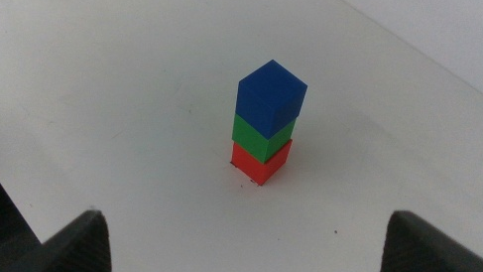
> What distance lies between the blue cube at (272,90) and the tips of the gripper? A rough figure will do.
32cm
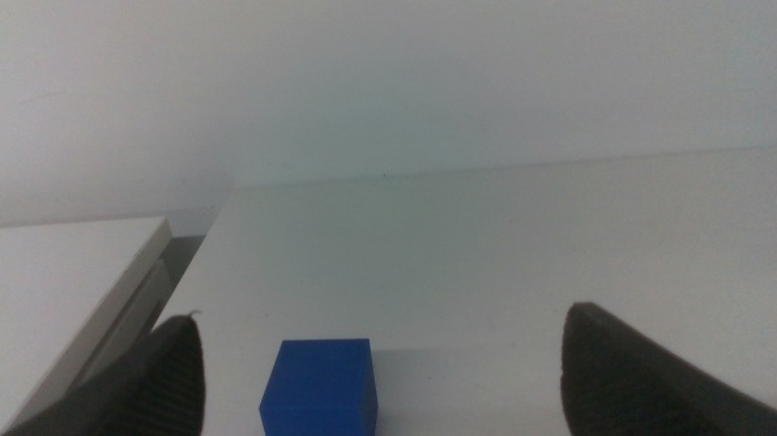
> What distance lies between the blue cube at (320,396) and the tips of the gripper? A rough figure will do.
19cm
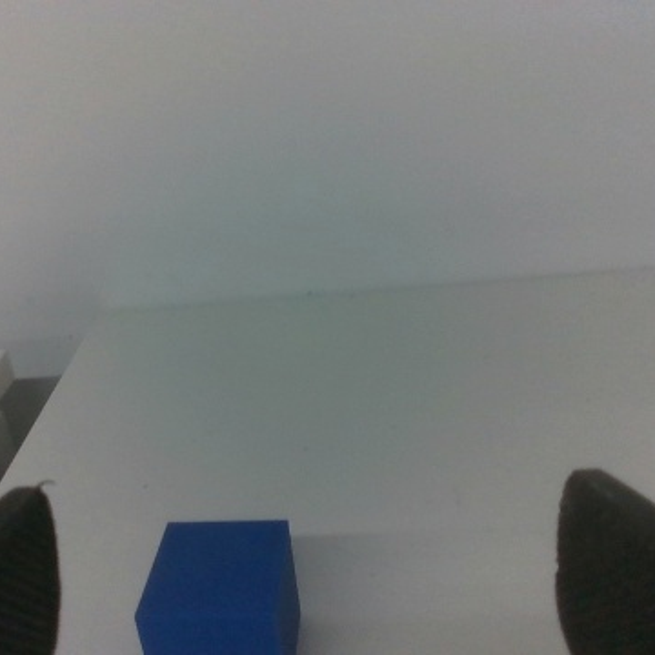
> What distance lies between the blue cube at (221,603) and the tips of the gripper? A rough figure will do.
19cm
